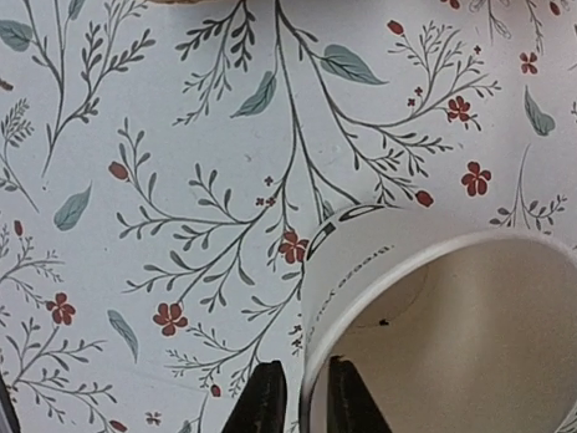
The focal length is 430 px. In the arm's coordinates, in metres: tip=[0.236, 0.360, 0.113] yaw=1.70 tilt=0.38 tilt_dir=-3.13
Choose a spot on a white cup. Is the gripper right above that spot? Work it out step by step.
White cup: pixel (468, 329)
Going straight down, the gripper lands at: (291, 257)
Error right in the picture ≈ 0.072 m
Error up in the picture ≈ -0.025 m
Picture right, in the arm's axes = (cos(yaw), sin(yaw)) = (cos(1.70), sin(1.70)) = (-0.129, 0.992)
Picture up, in the arm's axes = (-sin(yaw), cos(yaw)) = (-0.992, -0.129)
Move = error right × picture right + error up × picture up = 0.072 × (-0.129, 0.992) + (-0.025) × (-0.992, -0.129) = (0.016, 0.075) m
Target = tip + move = (0.236, 0.360) + (0.016, 0.075) = (0.252, 0.435) m
Distance to move = √(0.016² + 0.075²) = 0.077 m
Lined up (within 0.02 m)? 0.077 ≥ 0.02, so no
